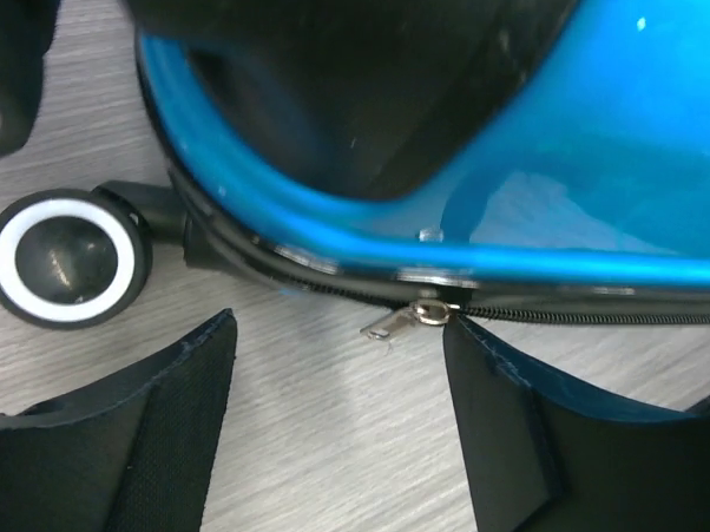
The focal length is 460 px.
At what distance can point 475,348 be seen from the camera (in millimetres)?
121

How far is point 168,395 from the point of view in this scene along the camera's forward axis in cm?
9.2

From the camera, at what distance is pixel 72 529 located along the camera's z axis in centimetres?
6.4

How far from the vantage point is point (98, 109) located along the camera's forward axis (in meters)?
0.23

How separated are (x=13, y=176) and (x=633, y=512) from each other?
10.19 inches

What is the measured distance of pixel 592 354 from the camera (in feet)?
0.98

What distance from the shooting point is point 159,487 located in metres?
0.09

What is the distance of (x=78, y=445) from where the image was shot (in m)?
0.06

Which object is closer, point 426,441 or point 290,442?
point 290,442

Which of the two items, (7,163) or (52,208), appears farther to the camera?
(7,163)

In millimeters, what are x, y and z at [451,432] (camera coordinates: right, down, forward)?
(54, 94, 260)

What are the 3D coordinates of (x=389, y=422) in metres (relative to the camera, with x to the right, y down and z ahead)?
(0.019, 0.085, 0.250)

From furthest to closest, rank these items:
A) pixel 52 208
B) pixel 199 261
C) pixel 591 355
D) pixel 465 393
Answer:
pixel 591 355 > pixel 199 261 > pixel 52 208 > pixel 465 393

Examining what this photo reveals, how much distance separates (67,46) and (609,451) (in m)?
0.28

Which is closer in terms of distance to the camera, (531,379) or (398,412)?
(531,379)

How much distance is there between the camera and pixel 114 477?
0.232 ft

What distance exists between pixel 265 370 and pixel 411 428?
0.09m

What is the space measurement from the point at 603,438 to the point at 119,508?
0.242 feet

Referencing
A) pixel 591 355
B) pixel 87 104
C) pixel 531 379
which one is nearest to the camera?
pixel 531 379

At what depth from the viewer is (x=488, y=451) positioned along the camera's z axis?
0.363 feet

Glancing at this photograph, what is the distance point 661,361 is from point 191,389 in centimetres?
32.9

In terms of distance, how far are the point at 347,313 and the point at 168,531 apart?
165 millimetres

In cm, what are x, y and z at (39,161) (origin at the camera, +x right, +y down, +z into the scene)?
(-15.0, -5.0, 21.7)
